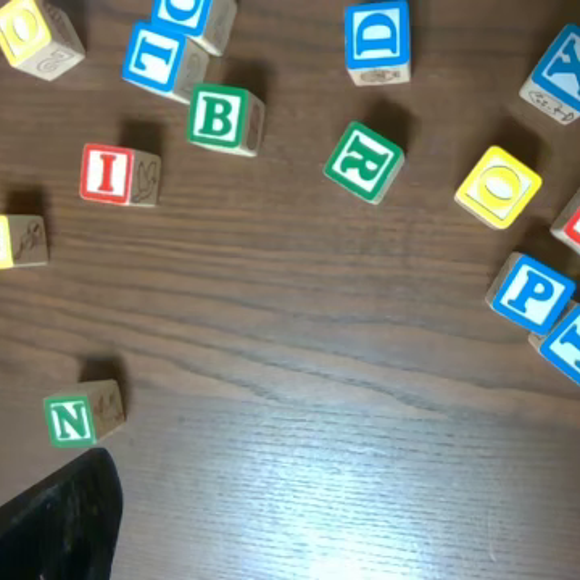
| the yellow block near column 500, row 186 left/right from fingers | 7.5 centimeters to the right. |
| planar fingertip move to the green block near column 368, row 158 | 1.3 centimeters to the right and 2.2 centimeters up. |
| forward gap from the fingertips along the approach axis to the green block near column 368, row 158 | 18.7 centimeters. |
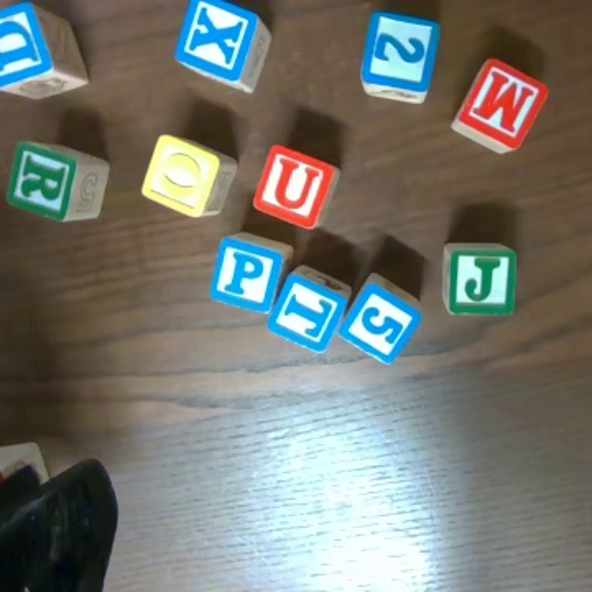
| the green cube near column 479, row 282 left/right from fingers | 5.1 centimeters to the right. |
| planar fingertip move to the blue cube near column 402, row 35 | 1.4 centimeters to the right and 7.7 centimeters up. |
| forward gap from the fingertips along the approach axis to the green cube near column 479, row 282 | 15.4 centimeters. |
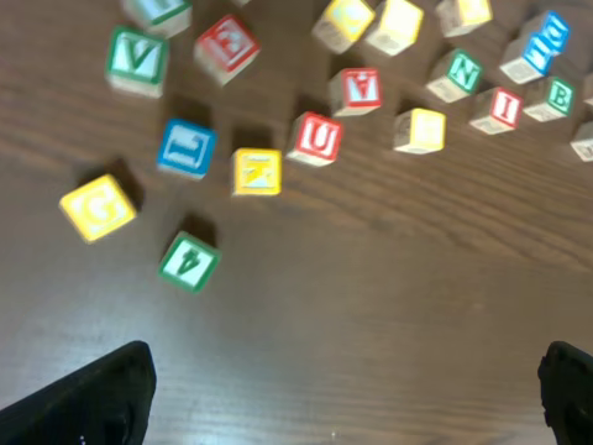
| the blue block near column 188, row 140 left/right from fingers | 10.0 centimeters to the left. |
| forward gap from the fingertips along the approach axis to the yellow block near column 257, row 161 | 19.4 centimeters. |
